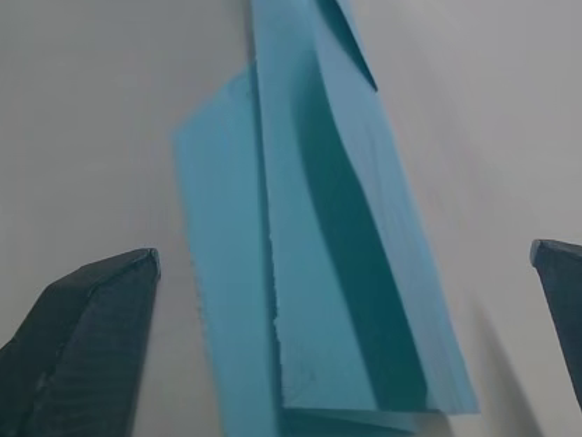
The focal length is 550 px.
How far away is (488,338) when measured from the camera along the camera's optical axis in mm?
134

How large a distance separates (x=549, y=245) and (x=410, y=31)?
126 millimetres

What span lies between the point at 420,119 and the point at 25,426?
14.6cm

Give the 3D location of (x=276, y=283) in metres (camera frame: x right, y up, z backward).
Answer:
(-0.003, -0.014, -0.119)

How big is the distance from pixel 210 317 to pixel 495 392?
0.225 feet

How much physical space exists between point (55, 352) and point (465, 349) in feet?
0.314

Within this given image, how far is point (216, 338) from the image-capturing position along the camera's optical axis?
11.1cm

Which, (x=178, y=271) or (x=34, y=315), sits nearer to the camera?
(x=34, y=315)

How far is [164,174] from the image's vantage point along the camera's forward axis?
13.0 cm

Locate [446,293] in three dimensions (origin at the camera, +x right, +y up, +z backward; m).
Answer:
(0.039, -0.019, -0.137)

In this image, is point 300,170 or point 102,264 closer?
point 102,264

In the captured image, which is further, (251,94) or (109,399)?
(251,94)

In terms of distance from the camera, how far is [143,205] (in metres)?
0.125

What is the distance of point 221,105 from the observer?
0.473 ft

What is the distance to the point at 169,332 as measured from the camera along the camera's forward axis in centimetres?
11.0

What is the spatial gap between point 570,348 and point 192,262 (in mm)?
75

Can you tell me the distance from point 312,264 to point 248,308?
1.8cm

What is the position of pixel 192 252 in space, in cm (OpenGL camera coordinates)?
(-2.1, -0.7, -12.0)

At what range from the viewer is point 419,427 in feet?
0.383

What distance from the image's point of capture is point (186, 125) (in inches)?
5.48

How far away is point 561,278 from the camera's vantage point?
0.301 feet
